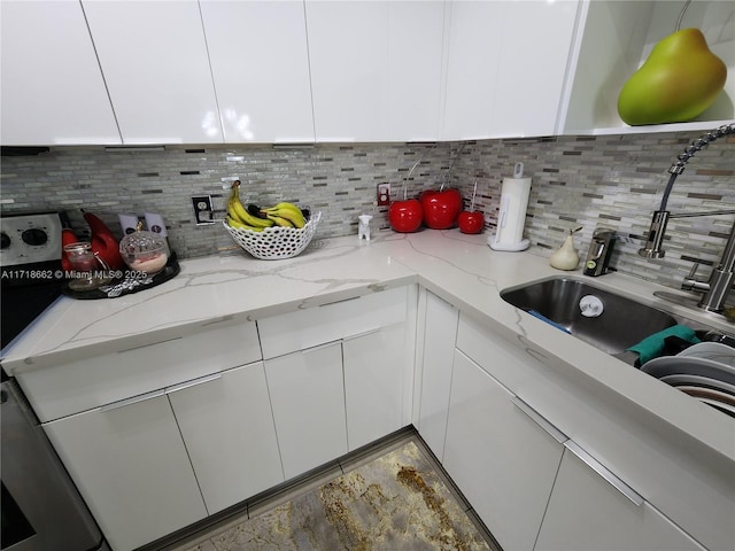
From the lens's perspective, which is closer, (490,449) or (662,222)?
(662,222)

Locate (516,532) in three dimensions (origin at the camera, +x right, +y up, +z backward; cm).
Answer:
(45, -78, -94)

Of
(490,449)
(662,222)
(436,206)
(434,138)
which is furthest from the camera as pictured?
(436,206)

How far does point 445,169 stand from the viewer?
168 centimetres

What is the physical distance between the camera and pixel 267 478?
1154 millimetres

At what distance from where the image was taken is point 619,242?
1076 mm

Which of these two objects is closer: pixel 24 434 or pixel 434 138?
pixel 24 434

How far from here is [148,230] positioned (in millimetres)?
1162

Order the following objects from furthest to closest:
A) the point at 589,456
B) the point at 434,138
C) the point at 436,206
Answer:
the point at 436,206 > the point at 434,138 > the point at 589,456

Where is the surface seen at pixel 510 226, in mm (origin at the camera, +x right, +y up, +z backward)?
(599, 204, -1293)

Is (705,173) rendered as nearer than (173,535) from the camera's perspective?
Yes

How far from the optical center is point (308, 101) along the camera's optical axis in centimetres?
104

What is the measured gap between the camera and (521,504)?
35.2 inches

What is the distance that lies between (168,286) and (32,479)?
566 millimetres

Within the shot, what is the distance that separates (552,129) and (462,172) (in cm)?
78

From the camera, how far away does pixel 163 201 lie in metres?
1.18

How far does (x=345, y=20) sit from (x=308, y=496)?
1771 millimetres

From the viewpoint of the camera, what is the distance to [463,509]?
1214 mm

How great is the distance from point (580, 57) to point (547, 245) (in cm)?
70

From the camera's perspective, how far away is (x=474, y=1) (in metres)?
1.05

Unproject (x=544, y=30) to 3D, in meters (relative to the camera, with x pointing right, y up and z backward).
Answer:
(0.50, 0.69, -0.86)

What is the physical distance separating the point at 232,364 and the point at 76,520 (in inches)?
23.1

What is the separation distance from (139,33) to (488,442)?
1.54m
